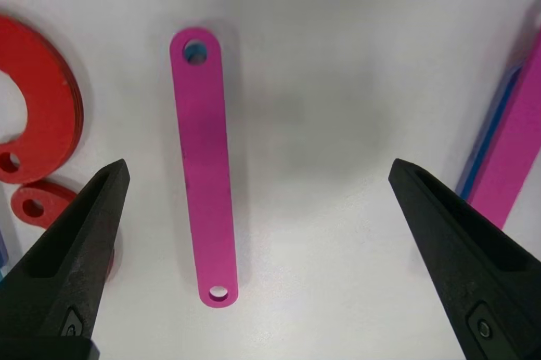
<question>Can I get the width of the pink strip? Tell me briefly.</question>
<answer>0.8 in, roughly.</answer>
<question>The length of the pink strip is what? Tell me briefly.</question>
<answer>That's around 5.1 in.</answer>
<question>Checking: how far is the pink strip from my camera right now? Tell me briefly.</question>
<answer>It's about 5.7 in away.</answer>
